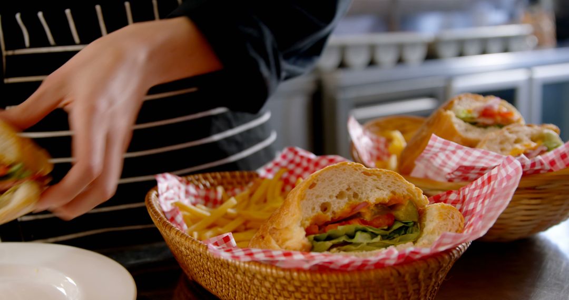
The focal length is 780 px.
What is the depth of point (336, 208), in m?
0.613
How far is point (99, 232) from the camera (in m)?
0.898
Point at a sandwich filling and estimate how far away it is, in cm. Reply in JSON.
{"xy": [366, 228], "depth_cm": 59.8}
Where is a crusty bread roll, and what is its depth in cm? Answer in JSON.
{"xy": [343, 198], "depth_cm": 61.6}
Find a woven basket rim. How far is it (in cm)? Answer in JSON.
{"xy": [274, 269], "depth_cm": 54.0}
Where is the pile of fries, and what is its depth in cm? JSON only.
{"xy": [235, 211], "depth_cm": 73.6}
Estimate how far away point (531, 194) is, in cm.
68.5
